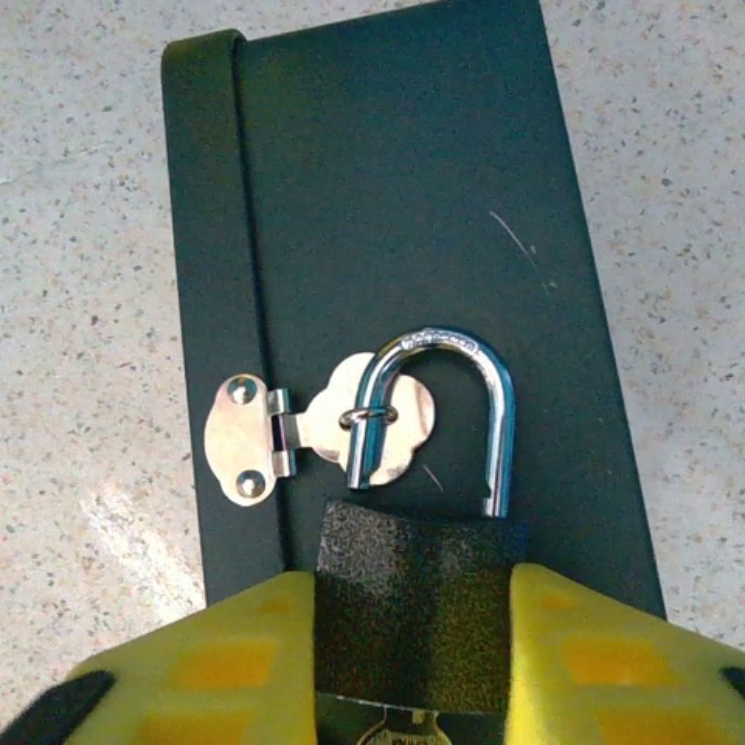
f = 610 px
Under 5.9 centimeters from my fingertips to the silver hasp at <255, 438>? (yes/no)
Yes
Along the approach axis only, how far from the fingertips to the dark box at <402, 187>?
Roughly 5.4 centimeters
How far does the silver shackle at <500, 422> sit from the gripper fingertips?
Roughly 3.3 centimeters
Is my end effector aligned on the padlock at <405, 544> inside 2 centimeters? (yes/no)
Yes
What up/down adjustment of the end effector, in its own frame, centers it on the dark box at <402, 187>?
Up: 5.3 centimeters
